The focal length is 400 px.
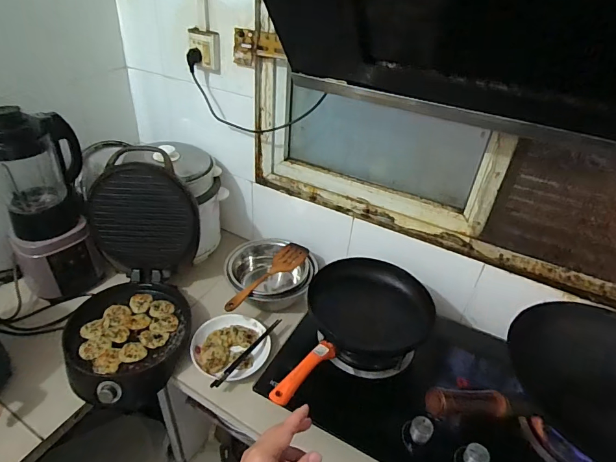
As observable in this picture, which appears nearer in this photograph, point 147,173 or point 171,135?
point 147,173

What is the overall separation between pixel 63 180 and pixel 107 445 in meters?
0.83

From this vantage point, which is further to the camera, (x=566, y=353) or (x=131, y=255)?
(x=131, y=255)

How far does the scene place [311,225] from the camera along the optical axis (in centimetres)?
123.3

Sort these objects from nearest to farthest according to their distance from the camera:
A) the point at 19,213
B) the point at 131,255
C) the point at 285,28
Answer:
the point at 285,28 → the point at 19,213 → the point at 131,255

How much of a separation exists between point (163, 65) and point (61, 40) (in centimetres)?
31.8

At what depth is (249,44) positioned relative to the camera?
100.1cm

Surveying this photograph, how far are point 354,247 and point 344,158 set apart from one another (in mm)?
266

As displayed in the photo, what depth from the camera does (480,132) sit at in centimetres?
88.8

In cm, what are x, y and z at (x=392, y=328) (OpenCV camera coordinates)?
(18.6, 21.6, 90.3)

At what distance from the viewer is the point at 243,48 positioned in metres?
1.00

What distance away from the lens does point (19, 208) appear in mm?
978

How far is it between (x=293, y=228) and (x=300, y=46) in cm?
59.6

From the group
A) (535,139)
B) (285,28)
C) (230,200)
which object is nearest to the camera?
(285,28)

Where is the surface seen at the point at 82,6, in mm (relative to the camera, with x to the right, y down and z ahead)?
(-681, -677, 1169)

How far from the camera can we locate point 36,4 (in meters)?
1.06

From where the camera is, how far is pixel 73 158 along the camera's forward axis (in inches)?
40.55

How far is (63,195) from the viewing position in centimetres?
107.0

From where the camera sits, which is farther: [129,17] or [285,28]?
[129,17]

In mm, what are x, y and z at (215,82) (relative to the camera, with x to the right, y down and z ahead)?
(-261, -415, 1105)

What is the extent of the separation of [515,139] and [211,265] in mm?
891

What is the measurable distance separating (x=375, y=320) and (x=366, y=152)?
428mm

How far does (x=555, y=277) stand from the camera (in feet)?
3.05
